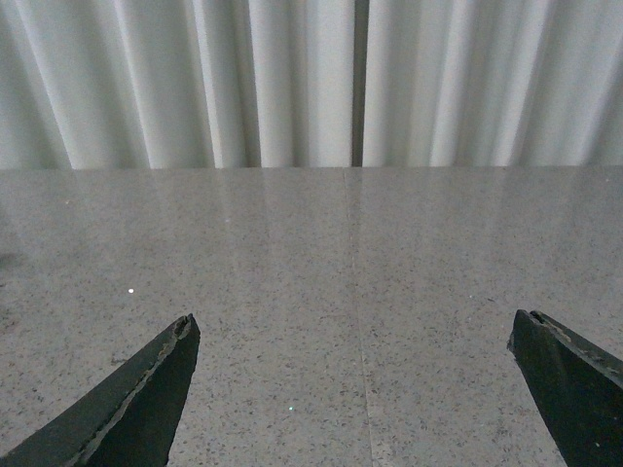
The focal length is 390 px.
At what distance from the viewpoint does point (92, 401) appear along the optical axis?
0.068 meters

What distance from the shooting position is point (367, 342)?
316 millimetres

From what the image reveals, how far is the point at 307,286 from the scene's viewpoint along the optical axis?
1.250ft

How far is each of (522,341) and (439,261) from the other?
332 mm

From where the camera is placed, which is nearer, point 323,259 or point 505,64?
point 323,259

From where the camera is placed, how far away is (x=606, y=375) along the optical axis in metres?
0.073

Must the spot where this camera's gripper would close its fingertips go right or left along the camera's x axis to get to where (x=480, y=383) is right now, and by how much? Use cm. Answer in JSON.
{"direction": "right", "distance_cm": 11.5}

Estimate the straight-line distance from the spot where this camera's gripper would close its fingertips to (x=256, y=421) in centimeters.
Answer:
19.0

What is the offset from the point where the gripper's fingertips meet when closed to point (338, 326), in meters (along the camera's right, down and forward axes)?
(0.015, 0.053, 0.233)

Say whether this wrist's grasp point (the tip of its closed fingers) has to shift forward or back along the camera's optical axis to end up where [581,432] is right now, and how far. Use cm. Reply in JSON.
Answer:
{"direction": "back", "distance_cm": 2.2}

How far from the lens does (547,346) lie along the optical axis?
86 mm

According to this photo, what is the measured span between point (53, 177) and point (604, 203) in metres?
0.857

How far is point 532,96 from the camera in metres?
0.621

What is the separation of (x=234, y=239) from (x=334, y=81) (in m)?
0.319

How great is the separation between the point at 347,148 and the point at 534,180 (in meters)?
0.307

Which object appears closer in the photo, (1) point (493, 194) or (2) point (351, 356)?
(2) point (351, 356)

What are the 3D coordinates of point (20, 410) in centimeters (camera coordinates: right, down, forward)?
(-20.1, 11.9, 26.5)

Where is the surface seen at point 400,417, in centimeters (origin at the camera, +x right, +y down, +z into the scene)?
(5.9, 12.0, 25.7)

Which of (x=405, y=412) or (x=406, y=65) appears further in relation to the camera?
(x=406, y=65)

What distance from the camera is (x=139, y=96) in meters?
0.621

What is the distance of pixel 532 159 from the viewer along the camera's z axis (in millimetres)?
692

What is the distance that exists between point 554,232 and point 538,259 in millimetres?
79

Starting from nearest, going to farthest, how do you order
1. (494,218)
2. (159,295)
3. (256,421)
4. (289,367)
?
(256,421) → (289,367) → (159,295) → (494,218)

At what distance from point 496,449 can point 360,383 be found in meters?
0.094

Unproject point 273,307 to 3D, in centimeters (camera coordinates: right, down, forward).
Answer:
(-3.6, 6.4, 35.4)

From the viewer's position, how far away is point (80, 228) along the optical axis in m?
0.490

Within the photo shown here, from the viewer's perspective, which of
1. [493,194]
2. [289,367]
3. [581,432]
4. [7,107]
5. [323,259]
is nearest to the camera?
[581,432]
